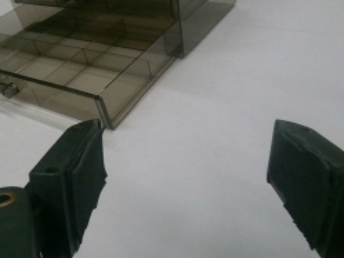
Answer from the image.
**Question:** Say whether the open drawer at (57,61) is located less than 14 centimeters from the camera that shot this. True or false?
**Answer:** false

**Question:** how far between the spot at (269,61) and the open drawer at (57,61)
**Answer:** 20.9 centimeters

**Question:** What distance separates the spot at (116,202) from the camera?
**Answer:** 17.3 centimeters

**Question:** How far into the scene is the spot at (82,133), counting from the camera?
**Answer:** 9.0 centimeters

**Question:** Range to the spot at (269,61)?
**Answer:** 26.4 centimeters

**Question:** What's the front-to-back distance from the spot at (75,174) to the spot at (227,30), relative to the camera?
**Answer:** 24.3 centimeters

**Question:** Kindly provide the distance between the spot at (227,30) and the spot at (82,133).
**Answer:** 26.1 centimeters

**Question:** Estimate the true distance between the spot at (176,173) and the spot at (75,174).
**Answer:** 11.7 centimeters

